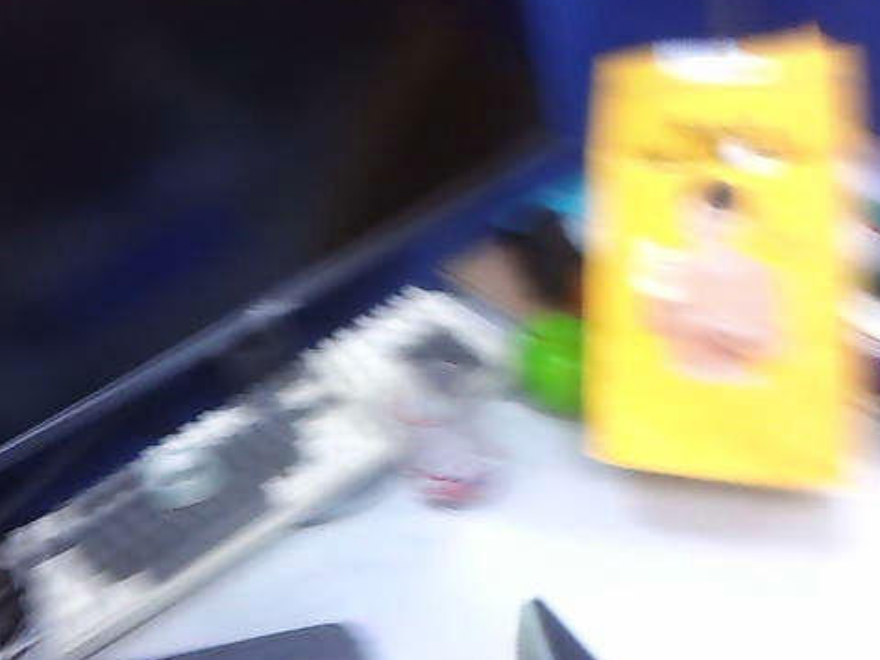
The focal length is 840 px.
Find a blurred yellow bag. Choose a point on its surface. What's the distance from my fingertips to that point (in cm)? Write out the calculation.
Where the fingertips would meet: pixel (242, 610), depth: about 9.5 cm
Blurred yellow bag: pixel (716, 274), depth: about 55.3 cm
Forward = object depth - fingertip depth = 55.3 - 9.5 = 45.8 cm
Right of the fingertips: about 26.6 cm
Down from the fingertips: about -3.8 cm
Distance = sqrt(forward^2 + right^2 + down^2) = sqrt(45.8^2 + 26.6^2 + (-3.8)^2) = 53.1 cm
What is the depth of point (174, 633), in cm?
63.4
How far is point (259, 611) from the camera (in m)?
0.629
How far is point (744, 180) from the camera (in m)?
0.553
